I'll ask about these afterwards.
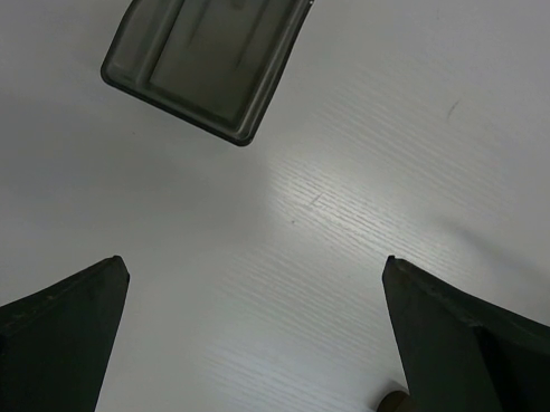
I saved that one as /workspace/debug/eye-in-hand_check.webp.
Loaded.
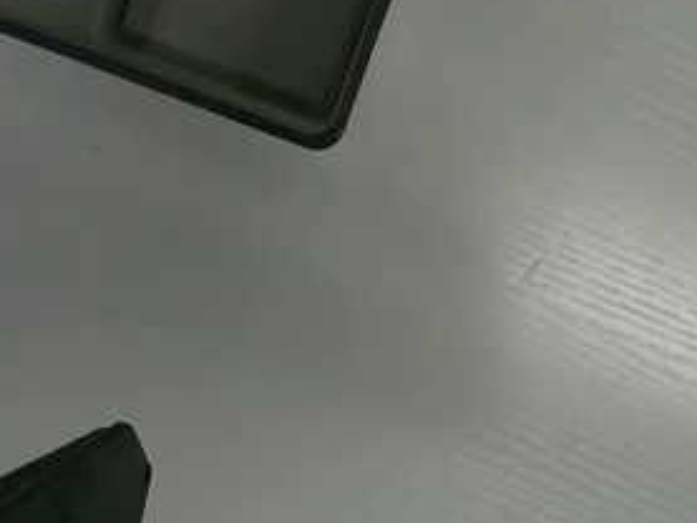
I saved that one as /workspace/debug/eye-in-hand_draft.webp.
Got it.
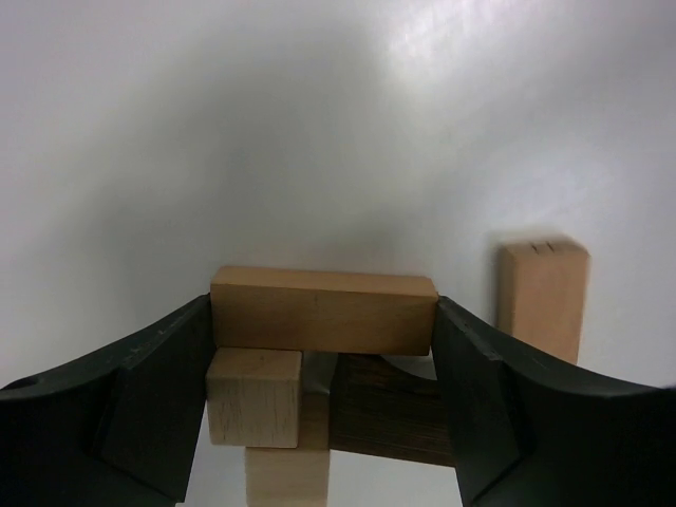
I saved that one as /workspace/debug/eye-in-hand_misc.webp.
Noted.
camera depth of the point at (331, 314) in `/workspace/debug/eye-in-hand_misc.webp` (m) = 0.13
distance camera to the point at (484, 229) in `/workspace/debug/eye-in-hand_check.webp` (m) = 0.32
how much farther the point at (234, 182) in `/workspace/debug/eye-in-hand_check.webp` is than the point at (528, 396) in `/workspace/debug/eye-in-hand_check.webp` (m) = 0.22
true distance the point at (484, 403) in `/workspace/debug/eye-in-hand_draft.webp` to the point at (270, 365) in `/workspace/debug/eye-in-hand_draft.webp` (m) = 0.06
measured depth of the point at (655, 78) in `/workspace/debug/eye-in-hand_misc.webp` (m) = 0.12
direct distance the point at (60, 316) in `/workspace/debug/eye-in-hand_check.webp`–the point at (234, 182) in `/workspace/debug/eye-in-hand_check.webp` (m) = 0.19
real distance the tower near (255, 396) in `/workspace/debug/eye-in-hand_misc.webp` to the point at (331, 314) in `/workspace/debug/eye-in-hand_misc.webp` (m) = 0.03
